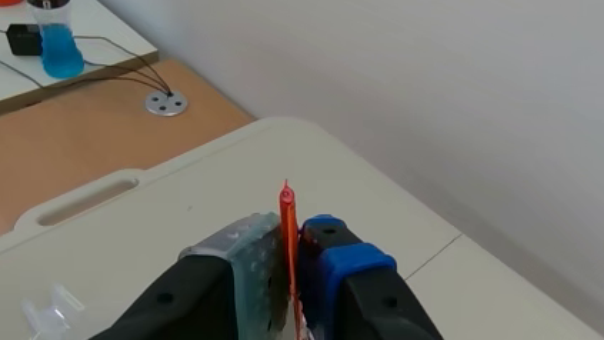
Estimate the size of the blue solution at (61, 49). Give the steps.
True size ≈ 9.2 cm
Edges: (61, 23), (63, 77)
Apparent size = √((63 − 61)² + (77 − 23)²) = 54 px
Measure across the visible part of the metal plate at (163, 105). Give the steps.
True size ≈ 7.3 cm
Edges: (146, 102), (187, 105)
Apparent size = √((187 − 146)² + (105 − 102)²) = 41 px
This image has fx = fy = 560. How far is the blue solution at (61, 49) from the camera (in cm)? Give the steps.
Distance = focal length × true size ÷ apparent size = 560 × 9.2 ÷ 54 = 95.4 cm
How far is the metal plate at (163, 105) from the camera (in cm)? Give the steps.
Distance = focal length × true size ÷ apparent size = 560 × 7.3 ÷ 41 = 99.7 cm
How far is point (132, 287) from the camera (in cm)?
48.9
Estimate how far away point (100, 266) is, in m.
0.498
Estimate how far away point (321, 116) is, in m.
0.886
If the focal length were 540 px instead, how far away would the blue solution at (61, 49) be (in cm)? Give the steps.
Distance = focal length × true size ÷ apparent size = 540 × 9.2 ÷ 54 = 92.0 cm
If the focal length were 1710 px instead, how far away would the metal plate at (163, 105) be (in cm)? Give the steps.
Distance = focal length × true size ÷ apparent size = 1710 × 7.3 ÷ 41 = 304.5 cm
